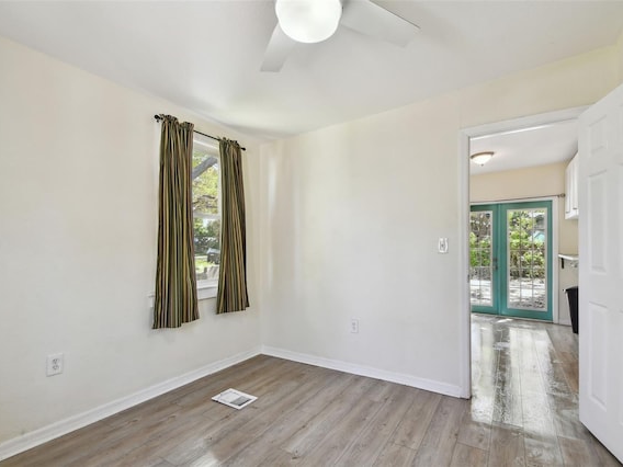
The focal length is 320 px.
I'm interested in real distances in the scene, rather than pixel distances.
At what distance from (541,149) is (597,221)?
2.81m

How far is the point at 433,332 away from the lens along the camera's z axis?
2605 millimetres

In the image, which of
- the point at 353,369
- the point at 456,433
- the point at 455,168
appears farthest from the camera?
the point at 353,369

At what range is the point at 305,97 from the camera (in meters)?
2.64

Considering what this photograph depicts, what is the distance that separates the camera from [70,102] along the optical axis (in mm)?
2248

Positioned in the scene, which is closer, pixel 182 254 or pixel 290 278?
pixel 182 254

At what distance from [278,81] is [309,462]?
254cm

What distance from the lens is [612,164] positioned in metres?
1.68

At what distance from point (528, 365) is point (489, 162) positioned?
2.95 meters

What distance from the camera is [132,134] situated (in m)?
2.57

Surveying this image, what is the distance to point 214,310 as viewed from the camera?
3203mm

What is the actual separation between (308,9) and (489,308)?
18.4 feet

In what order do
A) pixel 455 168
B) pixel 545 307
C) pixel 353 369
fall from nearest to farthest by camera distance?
1. pixel 455 168
2. pixel 353 369
3. pixel 545 307

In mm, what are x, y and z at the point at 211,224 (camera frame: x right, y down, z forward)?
(-1022, -96, 3288)

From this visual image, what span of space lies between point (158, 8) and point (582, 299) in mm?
3044

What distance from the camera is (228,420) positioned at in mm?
2253

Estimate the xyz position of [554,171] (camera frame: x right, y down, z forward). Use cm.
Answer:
(382, -97, 478)

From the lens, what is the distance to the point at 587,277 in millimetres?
1916

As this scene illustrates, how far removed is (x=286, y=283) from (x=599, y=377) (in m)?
2.69

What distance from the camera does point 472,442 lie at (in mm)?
1893

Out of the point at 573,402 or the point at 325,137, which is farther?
the point at 325,137

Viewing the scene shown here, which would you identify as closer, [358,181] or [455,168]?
[455,168]

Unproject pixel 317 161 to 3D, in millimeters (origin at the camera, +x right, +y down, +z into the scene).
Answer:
(71, -768, 3369)
